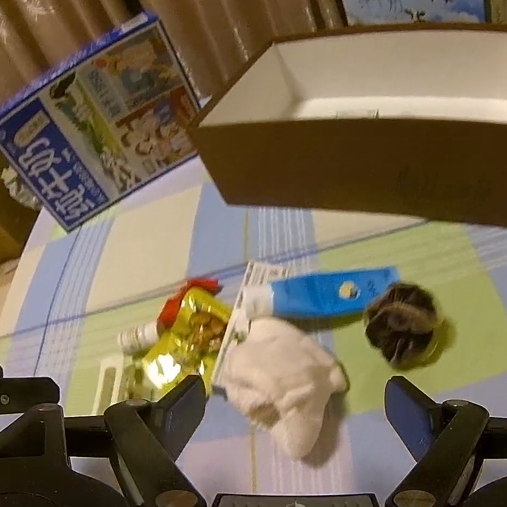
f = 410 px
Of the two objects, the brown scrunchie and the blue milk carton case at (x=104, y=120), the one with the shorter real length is the brown scrunchie.
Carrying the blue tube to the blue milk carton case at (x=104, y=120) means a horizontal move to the left in the frame.
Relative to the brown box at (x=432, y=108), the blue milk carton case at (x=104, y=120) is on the left in the image.
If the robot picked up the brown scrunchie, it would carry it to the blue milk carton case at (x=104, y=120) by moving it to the left in the frame.
